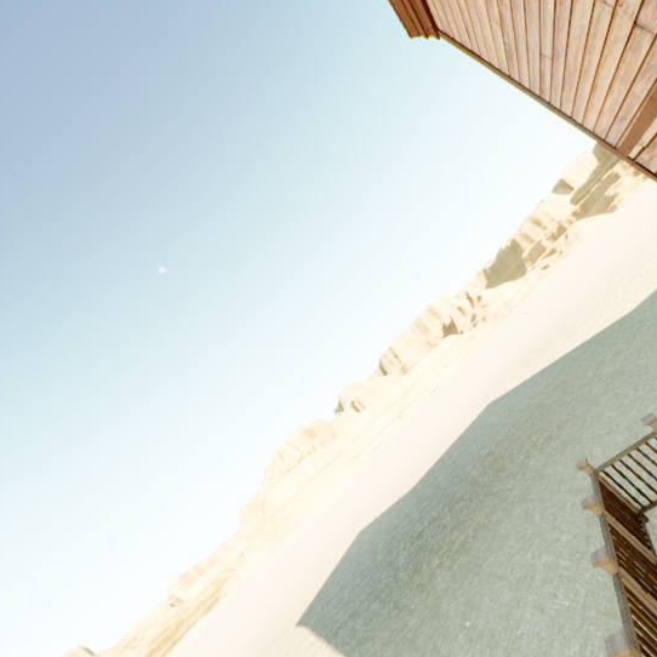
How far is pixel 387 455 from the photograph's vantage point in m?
50.9

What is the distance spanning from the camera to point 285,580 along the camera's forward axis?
30360mm

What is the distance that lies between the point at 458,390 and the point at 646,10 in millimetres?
43635

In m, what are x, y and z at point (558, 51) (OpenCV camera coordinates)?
(2.19, -2.63, 3.74)

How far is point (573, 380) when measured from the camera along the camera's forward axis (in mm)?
12639

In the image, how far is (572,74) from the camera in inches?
154

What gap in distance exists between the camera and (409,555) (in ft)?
37.9

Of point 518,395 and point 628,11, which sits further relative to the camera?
point 518,395

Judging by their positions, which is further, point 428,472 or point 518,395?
point 428,472

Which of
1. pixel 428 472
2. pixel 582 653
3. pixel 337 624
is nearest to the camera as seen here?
pixel 582 653

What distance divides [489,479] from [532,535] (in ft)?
14.9

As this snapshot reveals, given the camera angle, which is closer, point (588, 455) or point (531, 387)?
point (588, 455)

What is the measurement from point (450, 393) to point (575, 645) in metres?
48.0

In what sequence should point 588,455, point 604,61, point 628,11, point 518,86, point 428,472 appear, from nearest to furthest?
point 628,11 → point 604,61 → point 518,86 → point 588,455 → point 428,472

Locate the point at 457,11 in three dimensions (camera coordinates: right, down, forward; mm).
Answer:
(1502, -3653, 4564)

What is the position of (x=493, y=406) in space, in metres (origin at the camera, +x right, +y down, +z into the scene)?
(8.57, 4.07, 19.77)

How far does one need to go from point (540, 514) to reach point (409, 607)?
12.4 ft

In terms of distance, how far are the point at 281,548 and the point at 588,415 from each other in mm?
62242

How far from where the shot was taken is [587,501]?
14.7ft

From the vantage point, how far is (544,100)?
16.5 ft

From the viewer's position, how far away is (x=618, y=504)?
4985 millimetres

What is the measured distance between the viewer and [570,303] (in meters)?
28.2

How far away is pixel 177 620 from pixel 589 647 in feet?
318
